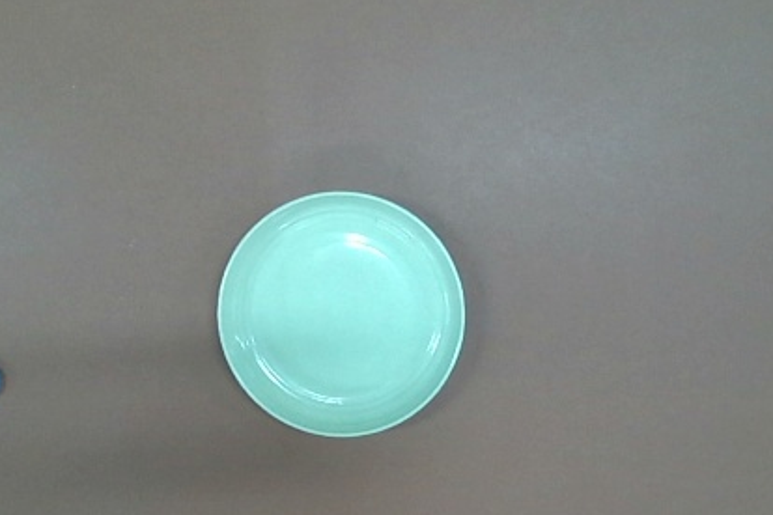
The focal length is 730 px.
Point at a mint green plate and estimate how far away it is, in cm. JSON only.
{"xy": [342, 299], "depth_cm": 59.8}
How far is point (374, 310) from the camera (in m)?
0.599
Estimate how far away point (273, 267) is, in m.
0.593
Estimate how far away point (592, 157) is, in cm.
57.8
